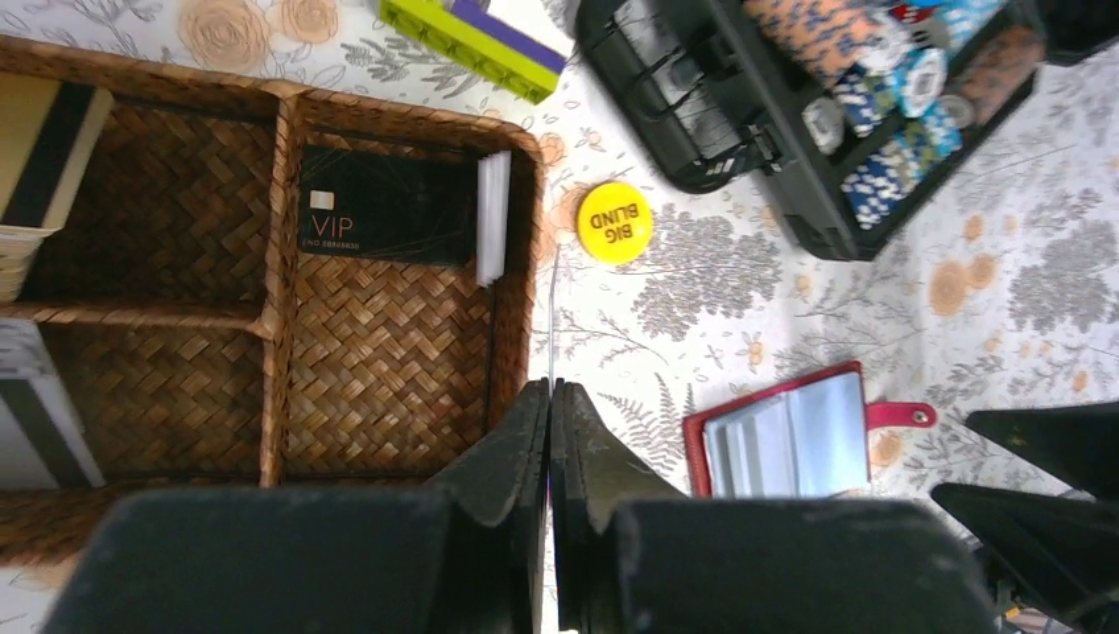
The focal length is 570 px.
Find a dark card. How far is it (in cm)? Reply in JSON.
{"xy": [385, 205], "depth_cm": 29.7}
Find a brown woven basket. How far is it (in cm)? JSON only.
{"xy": [184, 287], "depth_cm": 28.0}
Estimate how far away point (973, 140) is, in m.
0.378
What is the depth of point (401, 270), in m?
0.315
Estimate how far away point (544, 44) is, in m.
0.296
